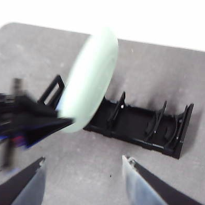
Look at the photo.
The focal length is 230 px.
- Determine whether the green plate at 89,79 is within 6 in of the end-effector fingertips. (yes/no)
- No.
